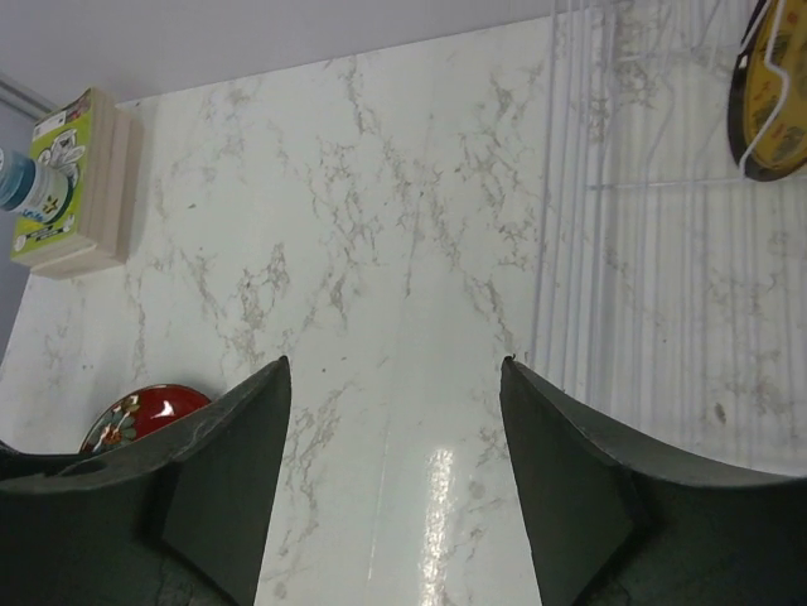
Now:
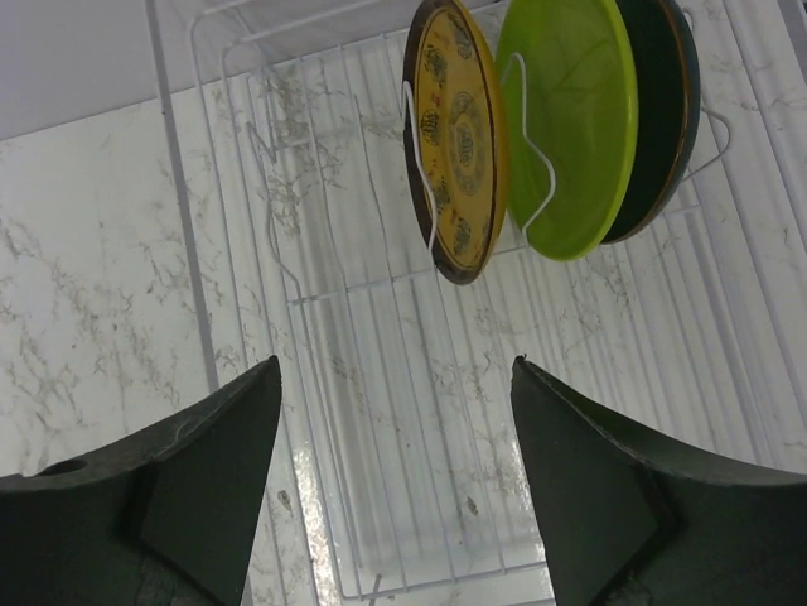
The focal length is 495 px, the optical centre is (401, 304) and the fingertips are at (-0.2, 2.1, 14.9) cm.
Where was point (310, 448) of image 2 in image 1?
[568, 324]
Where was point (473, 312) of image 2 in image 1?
[768, 234]
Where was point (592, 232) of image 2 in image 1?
out of view
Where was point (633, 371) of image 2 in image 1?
out of view
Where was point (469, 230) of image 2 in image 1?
[801, 135]
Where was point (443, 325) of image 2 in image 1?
[730, 241]
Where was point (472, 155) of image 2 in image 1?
out of view
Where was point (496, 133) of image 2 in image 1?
out of view
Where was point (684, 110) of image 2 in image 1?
out of view
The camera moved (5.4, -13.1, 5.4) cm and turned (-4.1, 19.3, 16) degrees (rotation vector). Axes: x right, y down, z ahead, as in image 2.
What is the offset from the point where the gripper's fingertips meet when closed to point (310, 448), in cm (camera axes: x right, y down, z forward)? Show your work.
Match in image 1: (568, 324)
Lens distortion: small
Corrected for the turn = (568, 324) rotated by (4.1, -19.3, -16) degrees = (392, 267)
Disparity in y = 267 - 448 = -181 px
Pixels from centre = 267 - 304 = -37 px
Depth = (focal length * move down - pixels from centre * move ahead) / disparity = (495 * (-13.1) - (-37) * 5.4) / (-181) = (-6484.5 - (-199.8)) / (-181) = -6284.7 / (-181) = 34.7 cm
Right of the camera = (x - centre x) * depth / focal length = (310 - 401) * 34.7 / 495 = -6.4 cm
Down from the camera = (y - centre y) * depth / focal length = (448 - 304) * 34.7 / 495 = 10.1 cm
Offset = (right, down, depth) - fingertips = (-6.4, 10.1, 34.7) - (-0.2, 2.1, 14.9) = (-6.2, 8.0, 19.8) cm
Would closing now pinch that exact spot? no
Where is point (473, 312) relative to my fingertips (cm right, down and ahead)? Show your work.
Match in image 1: (768, 234)
Lens distortion: small
Corrected for the turn = (768, 234) rotated by (4.1, -19.3, -16) degrees = (529, 147)
Disparity in y = 147 - 312 = -165 px
Pixels from centre = 147 - 304 = -157 px
Depth = (focal length * move down - pixels from centre * move ahead) / disparity = (495 * (-13.1) - (-157) * 5.4) / (-165) = (-6484.5 - (-847.8)) / (-165) = -5636.7 / (-165) = 34.2 cm
Right of the camera = (x - centre x) * depth / focal length = (473 - 401) * 34.2 / 495 = 5.0 cm
Down from the camera = (y - centre y) * depth / focal length = (312 - 304) * 34.2 / 495 = 0.6 cm
Offset = (right, down, depth) - fingertips = (5.0, 0.6, 34.2) - (-0.2, 2.1, 14.9) = (5.2, -1.5, 19.3) cm
Would closing now pinch that exact spot? no
